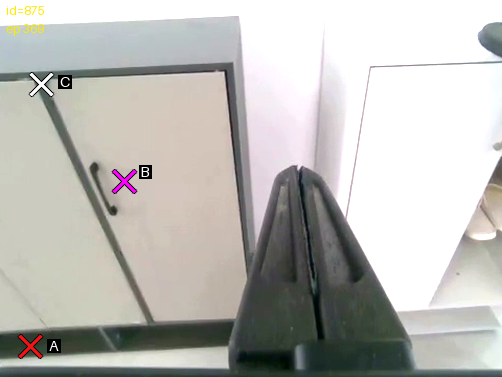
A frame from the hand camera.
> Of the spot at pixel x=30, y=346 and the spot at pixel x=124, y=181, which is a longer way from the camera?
The spot at pixel x=30, y=346
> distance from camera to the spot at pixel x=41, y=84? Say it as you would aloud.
Four hundred fifty-one millimetres
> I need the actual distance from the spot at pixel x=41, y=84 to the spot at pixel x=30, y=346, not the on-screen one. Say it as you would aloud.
Seven hundred sixty-nine millimetres
